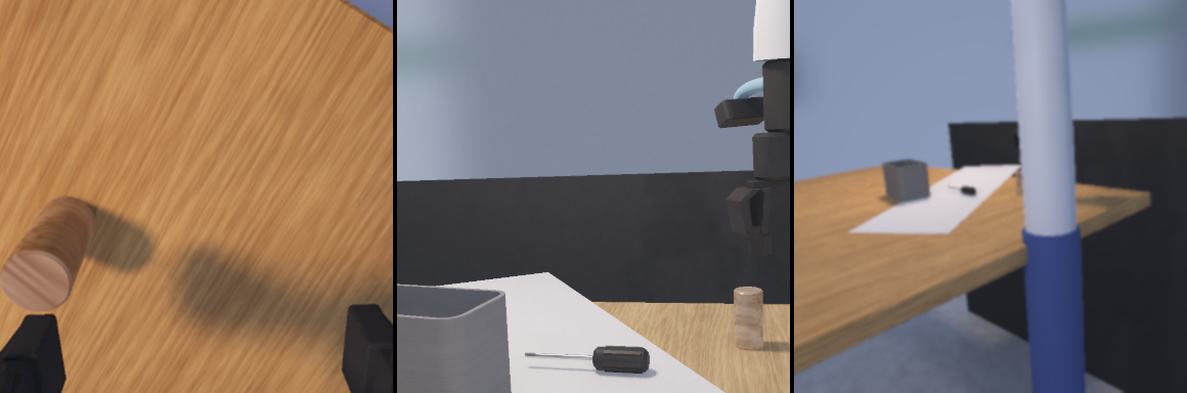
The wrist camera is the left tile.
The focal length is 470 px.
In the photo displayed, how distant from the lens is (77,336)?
0.25 m

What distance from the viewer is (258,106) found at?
205mm

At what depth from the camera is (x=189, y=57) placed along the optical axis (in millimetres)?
197

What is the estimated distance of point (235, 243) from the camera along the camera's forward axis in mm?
230

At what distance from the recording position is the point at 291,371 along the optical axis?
261mm

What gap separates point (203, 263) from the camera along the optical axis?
23.4 cm

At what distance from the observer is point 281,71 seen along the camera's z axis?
20.0 centimetres

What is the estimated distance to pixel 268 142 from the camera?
21.2cm

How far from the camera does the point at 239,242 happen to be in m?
0.23
